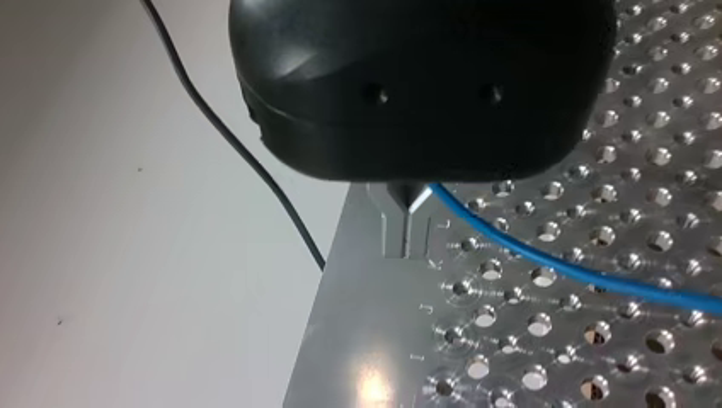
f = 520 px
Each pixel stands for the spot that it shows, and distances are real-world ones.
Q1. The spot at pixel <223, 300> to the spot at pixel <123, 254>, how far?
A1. 0.298 m.

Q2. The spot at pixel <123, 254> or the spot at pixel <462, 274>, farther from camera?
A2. The spot at pixel <123, 254>.

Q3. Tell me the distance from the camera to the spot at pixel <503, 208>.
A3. 0.223 m.

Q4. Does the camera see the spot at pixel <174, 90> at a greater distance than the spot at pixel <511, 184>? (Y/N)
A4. Y.

